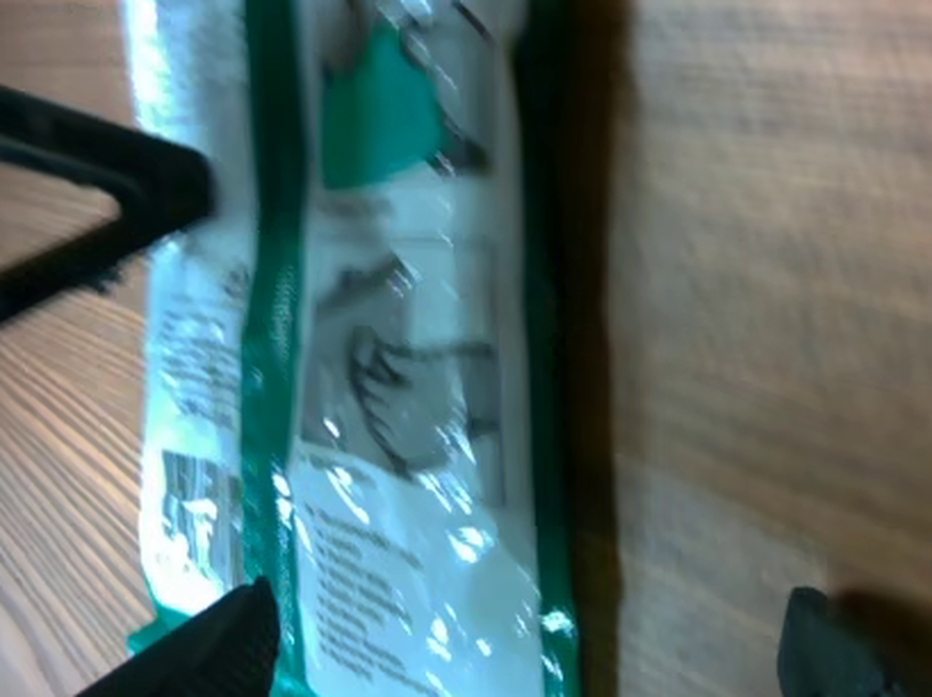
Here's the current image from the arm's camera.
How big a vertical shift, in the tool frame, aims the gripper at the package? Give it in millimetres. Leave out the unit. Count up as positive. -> 1
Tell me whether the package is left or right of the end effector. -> left
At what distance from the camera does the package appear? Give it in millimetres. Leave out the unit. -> 128
